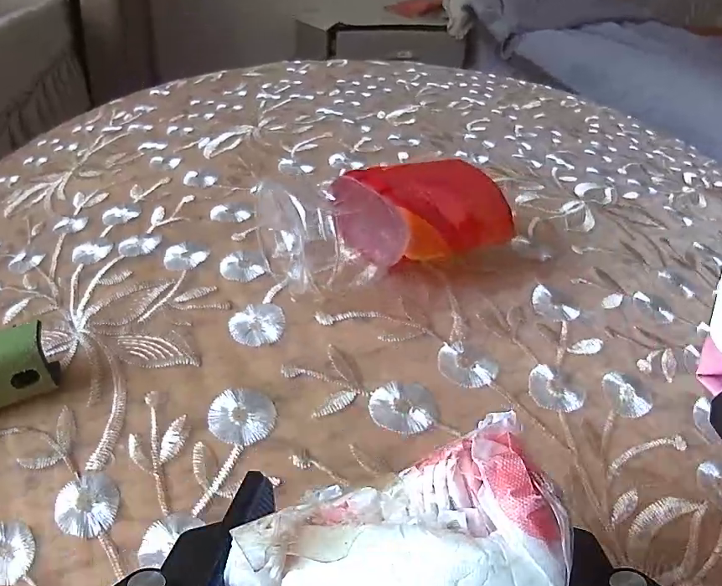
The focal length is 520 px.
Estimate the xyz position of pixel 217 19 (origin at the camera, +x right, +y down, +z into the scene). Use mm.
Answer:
(-501, -970, 1580)

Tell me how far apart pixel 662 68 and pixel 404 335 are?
132.6 centimetres

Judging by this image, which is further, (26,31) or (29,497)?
(26,31)

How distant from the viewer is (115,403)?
175 mm

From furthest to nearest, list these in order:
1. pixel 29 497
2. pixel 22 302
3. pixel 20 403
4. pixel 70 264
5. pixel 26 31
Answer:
pixel 26 31
pixel 70 264
pixel 22 302
pixel 20 403
pixel 29 497

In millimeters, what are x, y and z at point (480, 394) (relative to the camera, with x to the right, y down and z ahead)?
(44, 37, 185)

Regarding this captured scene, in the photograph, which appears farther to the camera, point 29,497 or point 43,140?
point 43,140

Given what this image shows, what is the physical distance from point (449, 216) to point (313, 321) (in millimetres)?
72

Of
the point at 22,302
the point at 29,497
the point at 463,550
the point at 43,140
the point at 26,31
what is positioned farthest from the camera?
the point at 26,31

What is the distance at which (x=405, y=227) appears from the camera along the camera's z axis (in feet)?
0.67

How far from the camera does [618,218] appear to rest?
12.03 inches

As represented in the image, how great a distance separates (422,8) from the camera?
163.7 centimetres

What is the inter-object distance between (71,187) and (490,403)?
30.8 cm

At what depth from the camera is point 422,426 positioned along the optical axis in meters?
0.17

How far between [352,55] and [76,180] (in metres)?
1.32

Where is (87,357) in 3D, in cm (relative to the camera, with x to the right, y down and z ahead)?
(-11.4, 2.3, 19.3)

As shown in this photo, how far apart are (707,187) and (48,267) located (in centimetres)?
49.9

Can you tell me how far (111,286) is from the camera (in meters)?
0.23

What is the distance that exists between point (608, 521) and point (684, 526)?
0.03 m

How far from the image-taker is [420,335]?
8.27 inches

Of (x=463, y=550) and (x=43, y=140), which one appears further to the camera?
(x=43, y=140)

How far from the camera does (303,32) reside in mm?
1625

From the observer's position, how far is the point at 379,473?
158 millimetres
